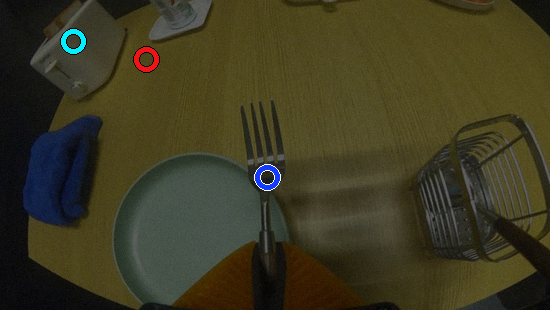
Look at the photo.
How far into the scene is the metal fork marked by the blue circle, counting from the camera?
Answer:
Approximately 165 mm.
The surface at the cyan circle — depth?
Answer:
Approximately 345 mm.
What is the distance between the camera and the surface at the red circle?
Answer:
Approximately 470 mm.
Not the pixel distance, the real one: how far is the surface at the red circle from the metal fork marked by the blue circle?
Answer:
Approximately 484 mm.
